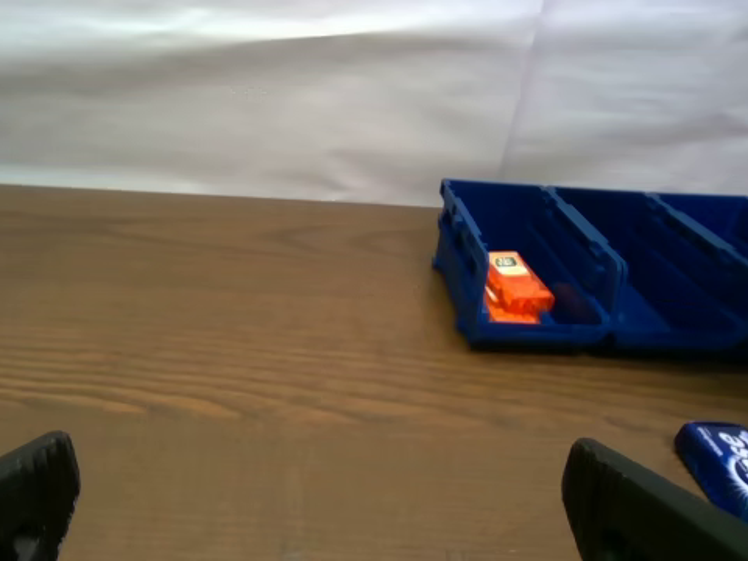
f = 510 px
Q: Seen from the camera, does reaching the orange candy located at (516, 289) from its left put the hand between the loose mint pack located at (742, 474) and the orange candy located at (516, 289)?
A: no
Q: Calling sorted(objects, key=lambda o: o.y) on pixel coordinates with y pointing down, which is last, the orange candy located at (516, 289) or the loose mint pack located at (742, 474)?
A: the loose mint pack
Q: Reading this photo left to right like a line of text, which comes first, the orange candy located at (516, 289) or the loose mint pack located at (742, 474)?
A: the orange candy
